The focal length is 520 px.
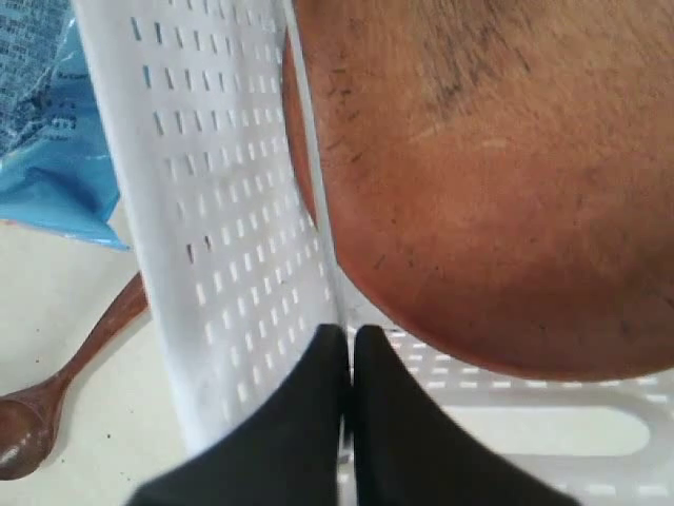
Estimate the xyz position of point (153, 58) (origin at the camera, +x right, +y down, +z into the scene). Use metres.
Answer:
(-0.041, -0.039, 0.116)

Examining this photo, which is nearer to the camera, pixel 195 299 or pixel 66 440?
pixel 195 299

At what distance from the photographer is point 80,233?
0.535 ft

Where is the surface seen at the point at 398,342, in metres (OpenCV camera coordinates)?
(0.022, 0.039, 0.184)

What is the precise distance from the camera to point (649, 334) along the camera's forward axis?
0.123 metres

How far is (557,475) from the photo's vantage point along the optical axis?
0.114 meters

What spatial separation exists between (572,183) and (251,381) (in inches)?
3.84

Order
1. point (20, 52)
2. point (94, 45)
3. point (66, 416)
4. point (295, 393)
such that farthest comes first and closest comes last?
point (66, 416)
point (20, 52)
point (94, 45)
point (295, 393)

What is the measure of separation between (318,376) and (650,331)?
83 mm

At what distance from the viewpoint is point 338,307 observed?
0.648ft

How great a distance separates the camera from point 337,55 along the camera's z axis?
0.162 metres

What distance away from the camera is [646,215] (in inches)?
4.75

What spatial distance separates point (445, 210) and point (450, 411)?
2.20 inches

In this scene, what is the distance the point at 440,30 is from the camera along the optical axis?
14.3cm

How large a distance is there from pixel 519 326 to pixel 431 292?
27mm

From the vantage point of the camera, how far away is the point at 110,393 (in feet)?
0.802

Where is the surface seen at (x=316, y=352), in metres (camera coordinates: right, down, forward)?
(-0.004, 0.023, 0.100)

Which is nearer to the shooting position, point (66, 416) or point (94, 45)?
point (94, 45)

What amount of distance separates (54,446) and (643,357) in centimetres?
26.7

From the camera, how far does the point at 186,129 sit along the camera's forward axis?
0.410 ft

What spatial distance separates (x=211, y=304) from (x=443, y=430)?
2.78 inches

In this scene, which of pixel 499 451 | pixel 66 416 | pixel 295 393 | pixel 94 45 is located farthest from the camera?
pixel 66 416

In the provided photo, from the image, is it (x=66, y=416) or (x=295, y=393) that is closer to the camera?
(x=295, y=393)
